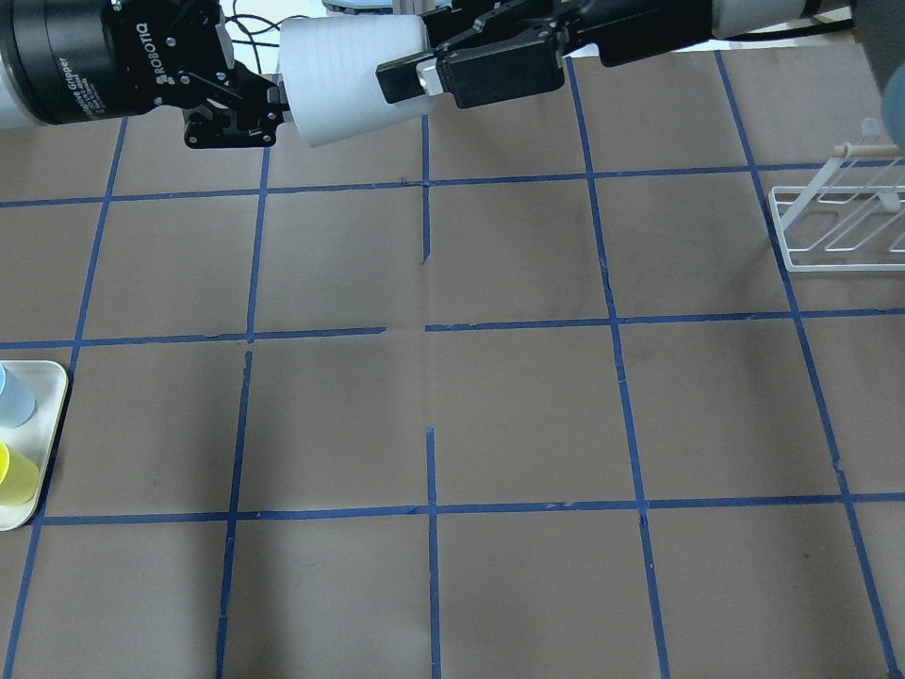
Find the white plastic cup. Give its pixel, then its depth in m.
(331, 81), 0.387 m
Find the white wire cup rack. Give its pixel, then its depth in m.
(868, 214), 0.898 m
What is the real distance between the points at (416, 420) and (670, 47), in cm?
55.8
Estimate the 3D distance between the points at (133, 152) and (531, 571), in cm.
85.3
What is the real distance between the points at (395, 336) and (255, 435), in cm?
22.2
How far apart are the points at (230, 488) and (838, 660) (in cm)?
70.3
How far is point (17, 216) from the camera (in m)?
1.00
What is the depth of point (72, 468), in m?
0.83
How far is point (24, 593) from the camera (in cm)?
77.1
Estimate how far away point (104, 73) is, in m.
0.36
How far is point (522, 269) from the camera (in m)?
0.91
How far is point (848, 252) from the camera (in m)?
0.90
